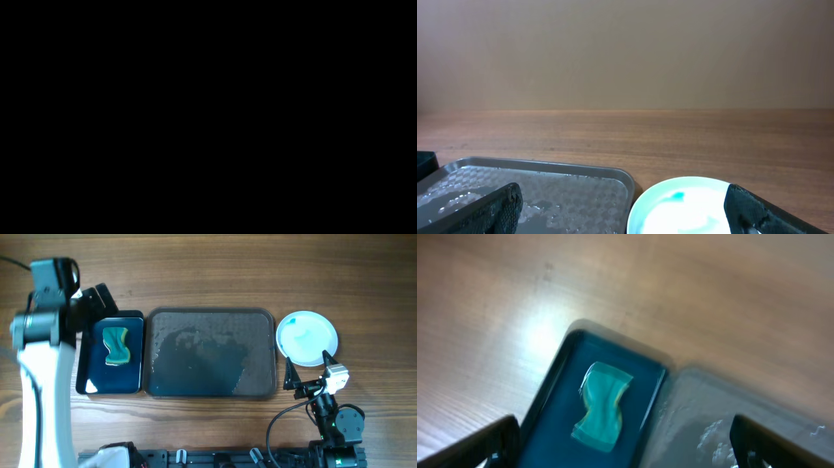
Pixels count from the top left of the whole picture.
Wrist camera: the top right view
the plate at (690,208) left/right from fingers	3.7 in to the right.
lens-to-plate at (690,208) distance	11.7 in.
